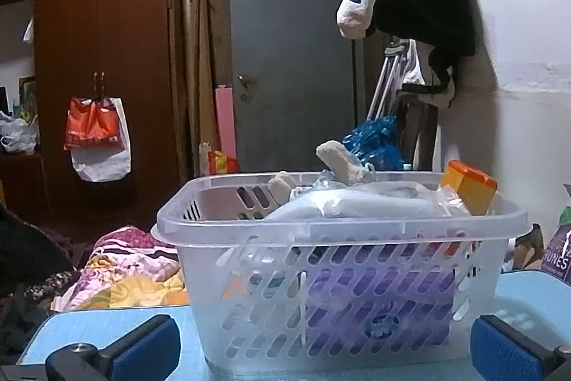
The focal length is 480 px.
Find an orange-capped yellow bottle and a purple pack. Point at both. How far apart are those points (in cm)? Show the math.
Orange-capped yellow bottle: pixel (468, 184), depth ~ 39.4 cm
Purple pack: pixel (382, 308), depth ~ 35.5 cm
Gap in the image plane ~ 12.5 cm
Depth gap = 39.4 - 35.5 = 3.9 cm
Total distance = sqrt(gap in the image plane**2 + depth gap**2) = sqrt(12.5**2 + 3.9**2) = 13.1 cm
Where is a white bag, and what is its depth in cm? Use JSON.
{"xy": [356, 203], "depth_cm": 36.8}
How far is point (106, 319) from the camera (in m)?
0.444
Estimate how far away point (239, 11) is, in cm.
260.6
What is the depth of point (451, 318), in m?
0.365
